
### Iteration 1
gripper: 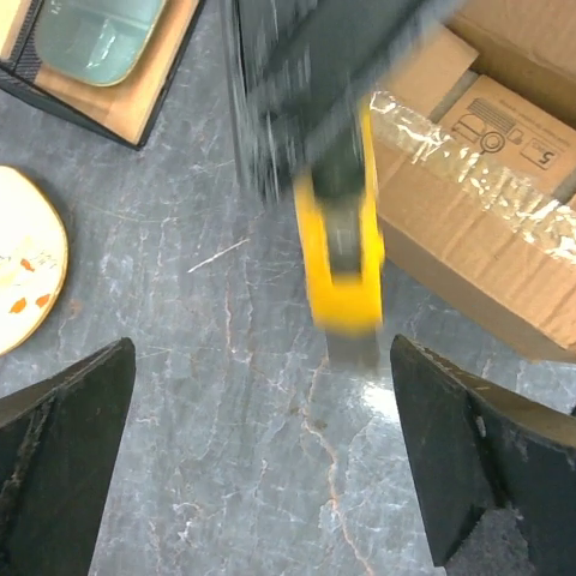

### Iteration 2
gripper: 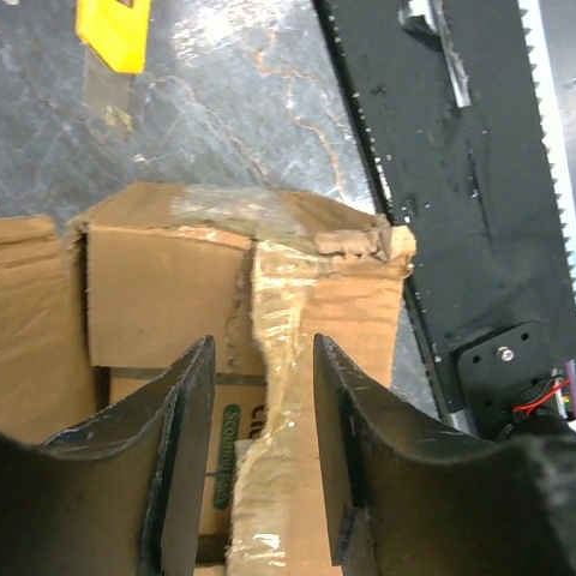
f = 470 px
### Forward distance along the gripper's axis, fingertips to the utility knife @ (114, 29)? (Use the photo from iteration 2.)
6.3 cm

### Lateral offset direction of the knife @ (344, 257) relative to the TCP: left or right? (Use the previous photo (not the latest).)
right

